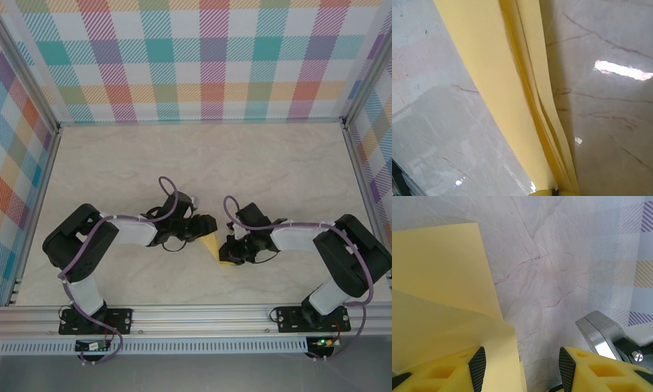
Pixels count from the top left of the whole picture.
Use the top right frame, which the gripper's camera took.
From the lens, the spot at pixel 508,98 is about 8.2 cm away.
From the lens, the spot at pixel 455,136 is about 14.3 cm away.
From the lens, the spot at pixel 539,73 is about 6.9 cm away.
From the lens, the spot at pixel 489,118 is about 10.7 cm away.
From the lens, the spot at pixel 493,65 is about 8.0 cm away.
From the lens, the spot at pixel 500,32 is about 7.0 cm away.
